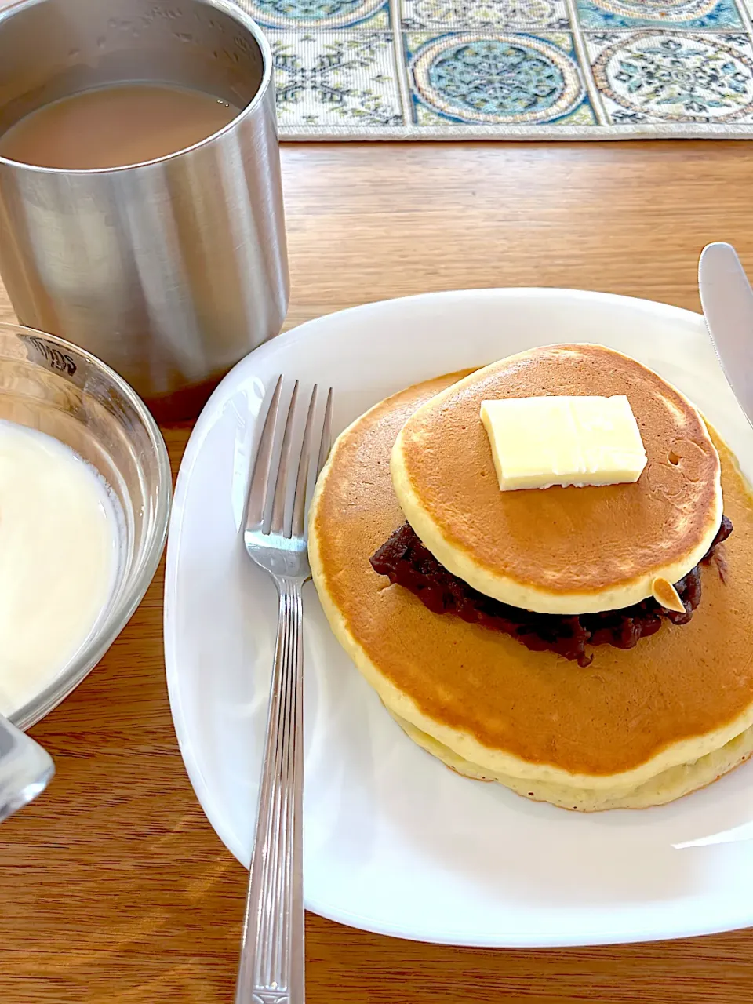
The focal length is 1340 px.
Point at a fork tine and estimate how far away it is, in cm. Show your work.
Location: (319, 451)
Opposite edges: (303, 537), (332, 389)
Apparent size = √((332 - 303)² + (537 - 389)²) = 151 px
Physical size ≈ 4.6 cm
Distance = focal length × physical size / apparent size = 1340 × 4.6 / 151 = 40.8 cm
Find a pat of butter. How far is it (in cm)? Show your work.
Location: (563, 441)
Opposite edges: (489, 437), (642, 445)
Apparent size = √((642 - 489)² + (445 - 437)²) = 153 px
Physical size ≈ 4.0 cm
Distance = focal length × physical size / apparent size = 1340 × 4.0 / 153 = 35.0 cm
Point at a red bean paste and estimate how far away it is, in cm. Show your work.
Location: (520, 621)
Opposite edges: (372, 567), (685, 621)
Apparent size = √((685 - 372)² + (621 - 567)²) = 318 px
Physical size ≈ 8.4 cm
Distance = focal length × physical size / apparent size = 1340 × 8.4 / 318 = 35.4 cm
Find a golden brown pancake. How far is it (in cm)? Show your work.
Location: (560, 520)
Opposite edges: (391, 472), (720, 505)
Apparent size = √((720 - 391)² + (505 - 472)²) = 331 px
Physical size ≈ 8.7 cm
Distance = focal length × physical size / apparent size = 1340 × 8.7 / 331 = 35.2 cm
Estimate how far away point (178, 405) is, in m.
0.421
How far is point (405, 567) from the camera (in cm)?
36.1
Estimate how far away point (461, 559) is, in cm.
34.7
